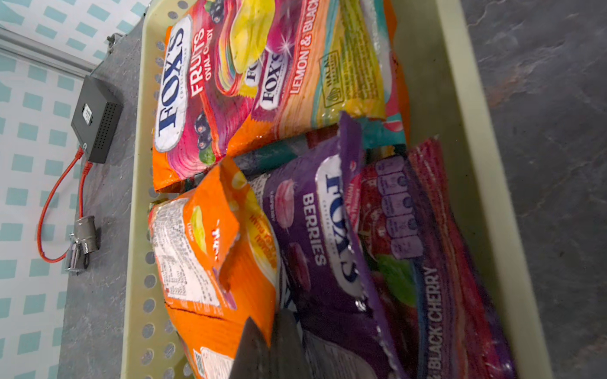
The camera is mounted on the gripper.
Input: How far into the scene is the surface at (487, 139), counting from the camera, in centimetres? Round it. Tell me briefly.
Output: From the lens, the surface at (487, 139) is about 8 cm away.
Input: What's the depth to the surface at (46, 181), in centimetres? Round it. Tell me briefly.
Output: The depth of the surface at (46, 181) is 52 cm.
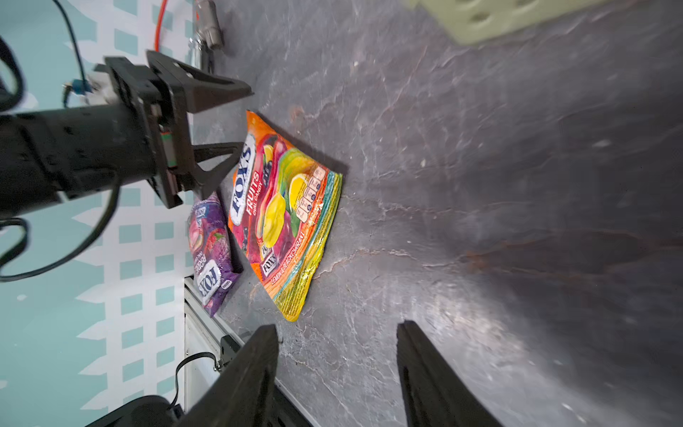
Input: How far into the scene is the surface at (196, 49), counting from the camera, in centimetres? Round it. Tell me briefly.
Output: From the lens, the surface at (196, 49) is about 35 cm away.
Input: What's the depth to the surface at (177, 319), in centimetres? Round it. Tell me briefly.
Output: The depth of the surface at (177, 319) is 49 cm.
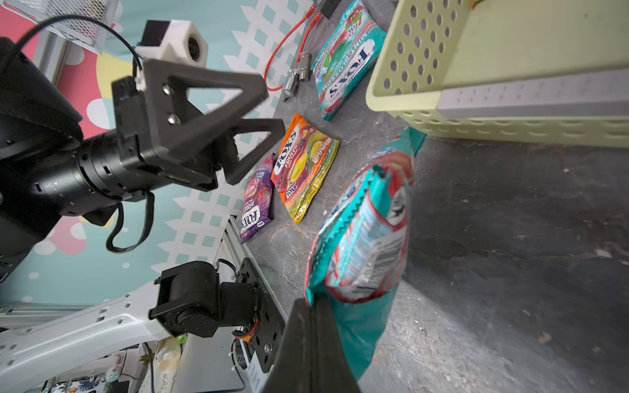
Input: How far into the scene is the surface at (150, 336), counting from the camera, in centimetres? Round it. Tell me briefly.
Output: From the lens, the surface at (150, 336) is about 29 cm away.
Input: What's the depth to the surface at (73, 178), in centimetres? Round it. Tell me briefly.
Output: The depth of the surface at (73, 178) is 18 cm.
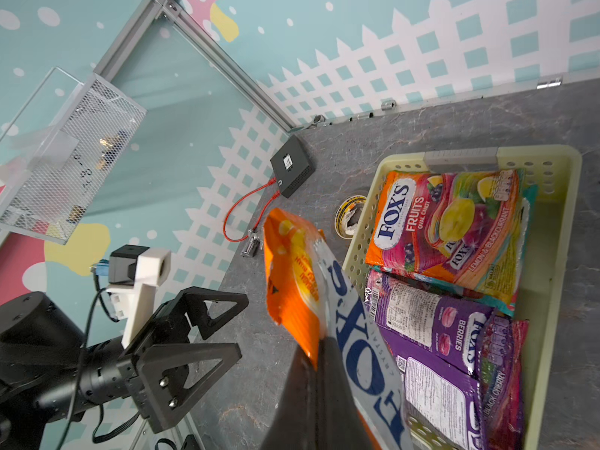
Input: How far into the scene is the surface at (560, 120), counting from the camera, in centimetres? Round it. Tell me briefly.
Output: From the lens, the surface at (560, 120) is about 30 cm away.
Input: What's the depth to the surface at (264, 352), in centimetres? Round it. Tell me briefly.
Output: The depth of the surface at (264, 352) is 49 cm.
